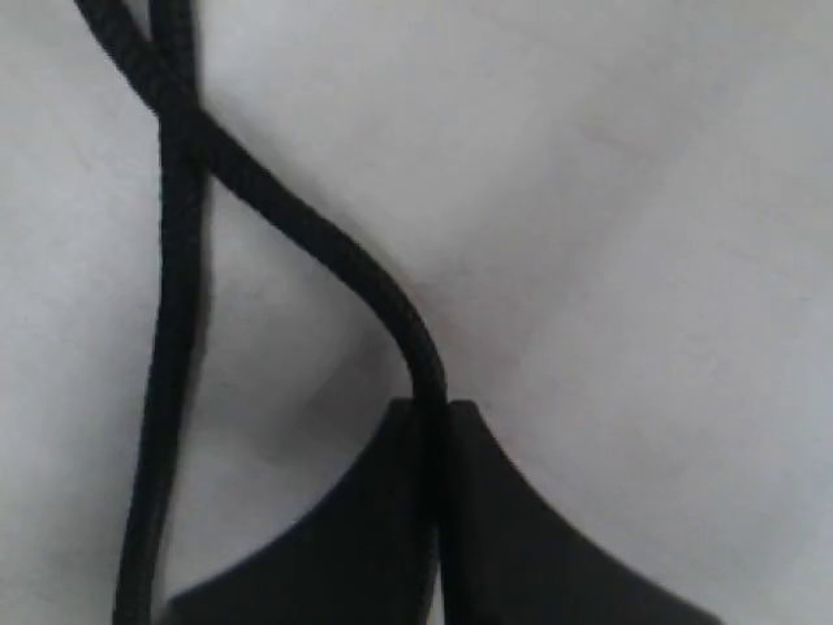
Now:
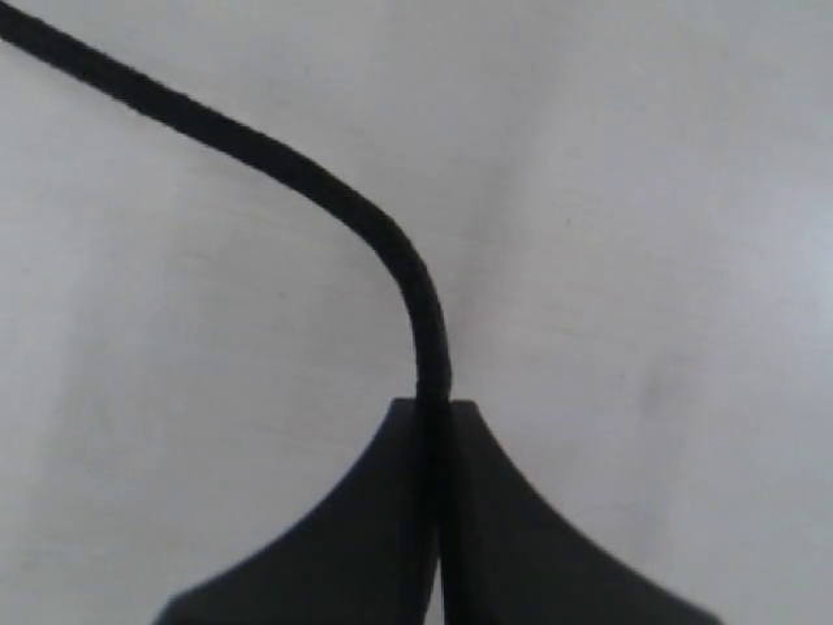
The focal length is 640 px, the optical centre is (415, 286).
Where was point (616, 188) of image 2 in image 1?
out of view
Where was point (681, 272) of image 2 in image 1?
out of view
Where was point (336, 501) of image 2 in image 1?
on the gripper
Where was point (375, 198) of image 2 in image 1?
out of view
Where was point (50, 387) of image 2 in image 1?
[767, 408]
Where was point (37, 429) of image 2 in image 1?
[736, 444]
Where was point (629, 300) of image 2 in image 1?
out of view
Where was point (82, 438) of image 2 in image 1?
[764, 469]
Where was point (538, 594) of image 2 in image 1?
on the gripper
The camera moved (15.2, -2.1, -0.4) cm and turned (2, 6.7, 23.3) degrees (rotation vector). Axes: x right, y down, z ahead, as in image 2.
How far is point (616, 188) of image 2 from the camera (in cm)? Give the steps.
Match in image 1: out of view, so can't triangulate
Depth ~ 20.3 cm
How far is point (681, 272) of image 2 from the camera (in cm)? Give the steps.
Match in image 1: out of view, so can't triangulate
Depth ~ 21.3 cm
